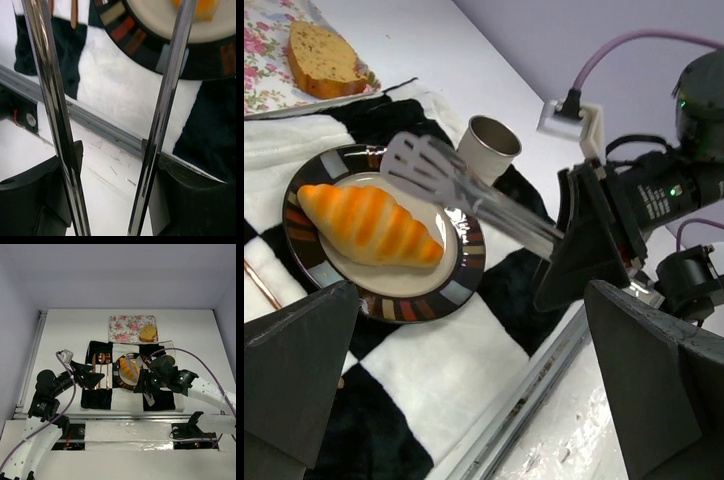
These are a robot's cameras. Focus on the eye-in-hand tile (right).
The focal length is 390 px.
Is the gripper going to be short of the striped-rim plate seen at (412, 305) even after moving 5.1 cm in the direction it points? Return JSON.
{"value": true}

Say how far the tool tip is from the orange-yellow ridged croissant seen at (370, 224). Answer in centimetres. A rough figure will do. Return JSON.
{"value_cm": 24}

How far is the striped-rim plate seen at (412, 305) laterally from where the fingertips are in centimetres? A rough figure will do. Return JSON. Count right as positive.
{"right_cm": -7}

